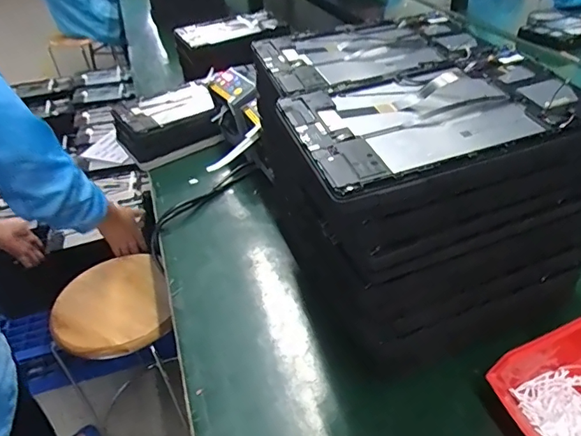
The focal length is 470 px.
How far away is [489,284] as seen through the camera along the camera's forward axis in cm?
42.5

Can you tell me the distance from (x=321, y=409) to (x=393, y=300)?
0.151 m

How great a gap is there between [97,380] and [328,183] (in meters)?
1.358

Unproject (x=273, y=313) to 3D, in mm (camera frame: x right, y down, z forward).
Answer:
(-20, 116, 573)

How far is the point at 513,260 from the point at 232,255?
381 millimetres

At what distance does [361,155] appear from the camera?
0.341 metres

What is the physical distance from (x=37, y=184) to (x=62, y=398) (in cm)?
79.1

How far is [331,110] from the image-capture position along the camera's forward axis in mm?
402

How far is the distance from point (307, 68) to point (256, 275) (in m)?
0.277

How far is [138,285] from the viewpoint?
1.049 metres

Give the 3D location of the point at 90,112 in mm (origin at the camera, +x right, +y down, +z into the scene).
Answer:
(-749, -394, 1852)

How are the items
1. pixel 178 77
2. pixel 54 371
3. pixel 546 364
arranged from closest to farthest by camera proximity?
1. pixel 546 364
2. pixel 178 77
3. pixel 54 371

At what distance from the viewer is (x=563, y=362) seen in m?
0.461

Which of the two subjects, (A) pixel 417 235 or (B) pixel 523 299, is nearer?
(A) pixel 417 235

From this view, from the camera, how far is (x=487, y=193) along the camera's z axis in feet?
1.161

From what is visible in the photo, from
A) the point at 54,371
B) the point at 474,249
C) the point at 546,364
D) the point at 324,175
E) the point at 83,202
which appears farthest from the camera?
the point at 54,371

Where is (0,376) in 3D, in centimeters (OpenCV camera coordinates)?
(-50.4, 27.9, 85.3)

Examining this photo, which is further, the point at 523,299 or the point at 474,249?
the point at 523,299

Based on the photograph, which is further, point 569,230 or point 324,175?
point 569,230

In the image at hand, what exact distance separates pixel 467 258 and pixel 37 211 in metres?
0.794

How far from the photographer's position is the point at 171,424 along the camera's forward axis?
4.292ft

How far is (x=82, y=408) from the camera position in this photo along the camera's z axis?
4.413ft

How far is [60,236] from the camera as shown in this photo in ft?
3.890
